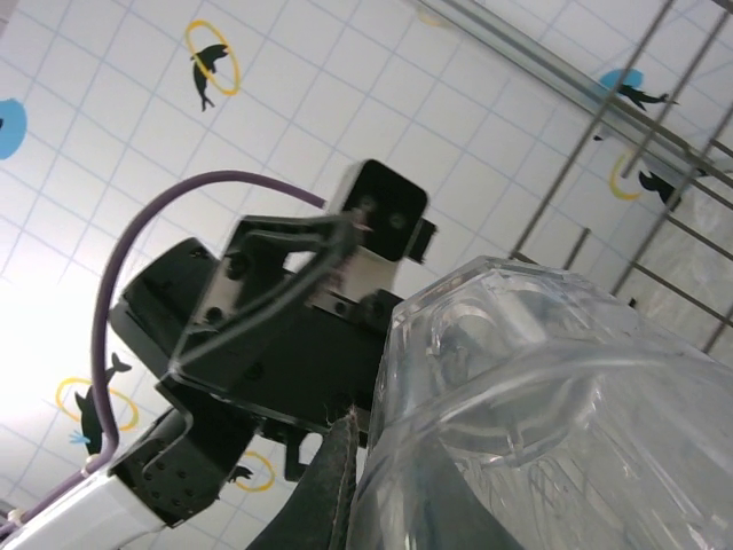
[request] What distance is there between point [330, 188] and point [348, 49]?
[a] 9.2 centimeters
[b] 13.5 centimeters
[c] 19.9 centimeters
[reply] c
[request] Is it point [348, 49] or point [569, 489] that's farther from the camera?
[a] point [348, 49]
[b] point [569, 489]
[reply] a
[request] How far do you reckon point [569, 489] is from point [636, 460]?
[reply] 1.8 centimeters
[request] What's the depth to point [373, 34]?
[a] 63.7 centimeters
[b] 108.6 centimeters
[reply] a
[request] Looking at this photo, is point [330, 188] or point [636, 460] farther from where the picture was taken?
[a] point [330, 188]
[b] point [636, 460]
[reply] a
